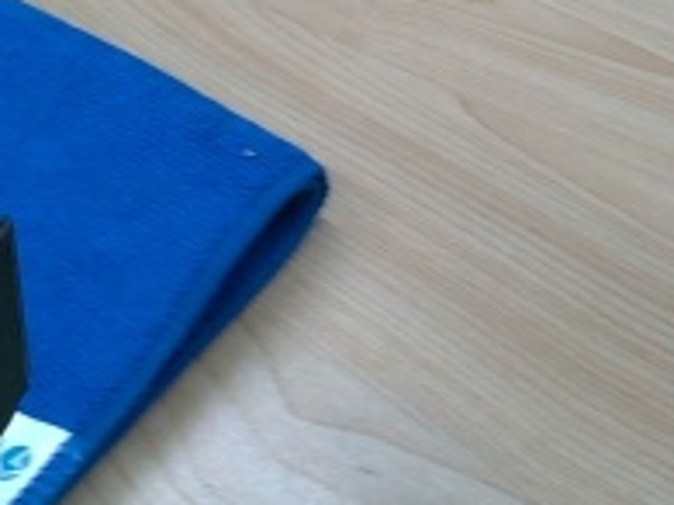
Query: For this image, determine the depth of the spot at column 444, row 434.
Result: 17.1 centimetres.
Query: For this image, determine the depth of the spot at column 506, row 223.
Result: 20.5 centimetres.
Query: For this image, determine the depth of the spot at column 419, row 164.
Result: 21.7 centimetres.
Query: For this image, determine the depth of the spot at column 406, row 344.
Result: 18.4 centimetres.
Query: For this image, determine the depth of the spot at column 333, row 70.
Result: 23.9 centimetres.
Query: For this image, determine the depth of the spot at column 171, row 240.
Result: 17.3 centimetres.
